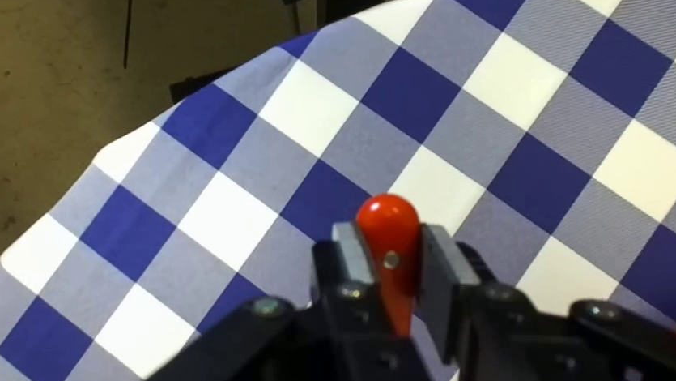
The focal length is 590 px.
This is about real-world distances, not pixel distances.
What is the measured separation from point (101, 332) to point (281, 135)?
0.514 ft

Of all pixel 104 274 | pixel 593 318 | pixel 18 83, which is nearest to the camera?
pixel 593 318

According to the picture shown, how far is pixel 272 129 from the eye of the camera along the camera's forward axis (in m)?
0.350

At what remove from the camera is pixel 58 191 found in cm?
109.2

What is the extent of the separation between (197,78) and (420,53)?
0.783 m

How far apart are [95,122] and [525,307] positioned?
1110 millimetres

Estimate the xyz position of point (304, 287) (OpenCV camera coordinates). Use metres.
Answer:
(-0.019, 0.056, 0.341)

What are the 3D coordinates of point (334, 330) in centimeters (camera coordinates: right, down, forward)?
(-0.1, 2.7, 11.5)

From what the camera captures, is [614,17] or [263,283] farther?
[614,17]

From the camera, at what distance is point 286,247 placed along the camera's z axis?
0.343m

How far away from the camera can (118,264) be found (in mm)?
340

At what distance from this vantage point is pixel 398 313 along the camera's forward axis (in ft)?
0.576

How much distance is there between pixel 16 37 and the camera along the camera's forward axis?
111.4 centimetres

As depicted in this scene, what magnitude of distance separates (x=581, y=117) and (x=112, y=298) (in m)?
0.291

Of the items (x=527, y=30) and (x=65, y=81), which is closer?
(x=527, y=30)

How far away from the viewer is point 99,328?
0.336 meters

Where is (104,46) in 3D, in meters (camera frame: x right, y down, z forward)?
(-0.454, -0.279, 1.116)

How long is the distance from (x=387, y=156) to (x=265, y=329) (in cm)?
24.5

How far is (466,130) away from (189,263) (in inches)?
7.04

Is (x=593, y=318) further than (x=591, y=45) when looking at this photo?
No

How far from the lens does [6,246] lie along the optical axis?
1080 mm

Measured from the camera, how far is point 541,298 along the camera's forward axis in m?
0.344

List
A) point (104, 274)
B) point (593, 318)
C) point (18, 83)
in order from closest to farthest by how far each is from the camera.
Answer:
point (593, 318) < point (104, 274) < point (18, 83)
